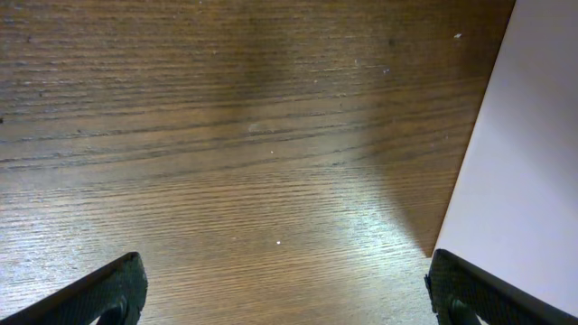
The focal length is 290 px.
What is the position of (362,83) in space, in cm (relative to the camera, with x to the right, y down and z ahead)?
(3.3, -3.6, 13.2)

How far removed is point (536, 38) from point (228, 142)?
0.452ft

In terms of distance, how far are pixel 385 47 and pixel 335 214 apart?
8.6 cm

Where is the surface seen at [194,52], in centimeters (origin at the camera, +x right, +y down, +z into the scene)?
(-3.7, -4.3, 11.3)

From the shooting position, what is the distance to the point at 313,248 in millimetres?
167

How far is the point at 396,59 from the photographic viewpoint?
5.14 inches

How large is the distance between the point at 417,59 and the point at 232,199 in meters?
0.108

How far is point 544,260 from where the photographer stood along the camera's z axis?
0.117 metres

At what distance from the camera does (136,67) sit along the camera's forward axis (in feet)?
0.363

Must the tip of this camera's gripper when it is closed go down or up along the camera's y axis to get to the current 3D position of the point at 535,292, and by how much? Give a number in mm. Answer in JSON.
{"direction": "down", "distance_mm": 20}

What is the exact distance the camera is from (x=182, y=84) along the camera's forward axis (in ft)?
0.382

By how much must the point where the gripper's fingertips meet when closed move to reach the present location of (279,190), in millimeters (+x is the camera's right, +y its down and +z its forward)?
(-4, -20, 51)

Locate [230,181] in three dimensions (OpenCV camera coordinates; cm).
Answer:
(-2.8, 0.8, 13.8)

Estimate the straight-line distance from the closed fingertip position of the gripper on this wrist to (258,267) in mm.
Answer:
75

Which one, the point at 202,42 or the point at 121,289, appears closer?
the point at 121,289

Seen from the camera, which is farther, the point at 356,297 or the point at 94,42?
the point at 356,297

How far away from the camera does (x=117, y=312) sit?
0.082 meters

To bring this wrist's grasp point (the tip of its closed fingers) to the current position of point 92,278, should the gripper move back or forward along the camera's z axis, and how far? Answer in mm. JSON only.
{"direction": "back", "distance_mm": 22}

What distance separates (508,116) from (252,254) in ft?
0.469

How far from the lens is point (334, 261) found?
0.174 metres

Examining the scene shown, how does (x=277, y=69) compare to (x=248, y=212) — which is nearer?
(x=277, y=69)

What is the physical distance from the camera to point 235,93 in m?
0.122

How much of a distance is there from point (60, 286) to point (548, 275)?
0.219 metres

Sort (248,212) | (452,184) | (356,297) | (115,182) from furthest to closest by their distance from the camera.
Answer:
(356,297) → (452,184) → (248,212) → (115,182)

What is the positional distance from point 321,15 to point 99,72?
3.45 inches

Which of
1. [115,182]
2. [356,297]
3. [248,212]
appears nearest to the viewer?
[115,182]

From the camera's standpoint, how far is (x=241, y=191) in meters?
0.142
